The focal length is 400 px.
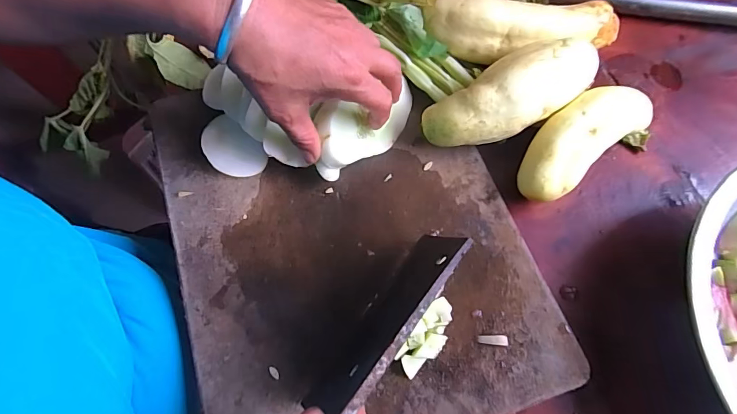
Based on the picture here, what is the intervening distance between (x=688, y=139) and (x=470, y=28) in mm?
238

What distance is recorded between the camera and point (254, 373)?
30.3cm

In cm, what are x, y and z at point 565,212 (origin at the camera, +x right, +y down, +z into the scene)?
(17.6, 0.5, 36.2)

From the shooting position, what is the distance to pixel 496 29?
1.209 feet

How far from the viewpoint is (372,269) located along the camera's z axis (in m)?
0.334

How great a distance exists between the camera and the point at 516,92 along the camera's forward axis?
12.72 inches

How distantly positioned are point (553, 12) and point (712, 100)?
0.625 feet

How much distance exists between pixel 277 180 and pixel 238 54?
14.1 cm

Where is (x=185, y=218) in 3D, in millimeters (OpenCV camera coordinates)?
(-157, 10, 347)

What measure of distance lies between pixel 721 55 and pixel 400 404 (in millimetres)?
481

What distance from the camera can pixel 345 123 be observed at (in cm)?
33.1

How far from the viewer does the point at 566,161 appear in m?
0.332

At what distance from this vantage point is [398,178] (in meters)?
0.362

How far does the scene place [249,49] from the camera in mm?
235

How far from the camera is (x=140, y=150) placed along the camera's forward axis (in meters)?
1.018

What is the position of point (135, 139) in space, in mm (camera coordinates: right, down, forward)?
(-580, -169, 1005)

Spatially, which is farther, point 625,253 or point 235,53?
point 625,253

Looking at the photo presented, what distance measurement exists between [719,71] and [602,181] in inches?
7.71

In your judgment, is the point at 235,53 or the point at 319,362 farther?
the point at 319,362

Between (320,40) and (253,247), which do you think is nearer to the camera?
(320,40)

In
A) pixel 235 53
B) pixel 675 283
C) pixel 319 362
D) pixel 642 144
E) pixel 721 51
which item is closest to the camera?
pixel 235 53

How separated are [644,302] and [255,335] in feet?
1.033

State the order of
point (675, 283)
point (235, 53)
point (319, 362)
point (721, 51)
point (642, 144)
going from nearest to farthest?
point (235, 53) < point (319, 362) < point (675, 283) < point (642, 144) < point (721, 51)
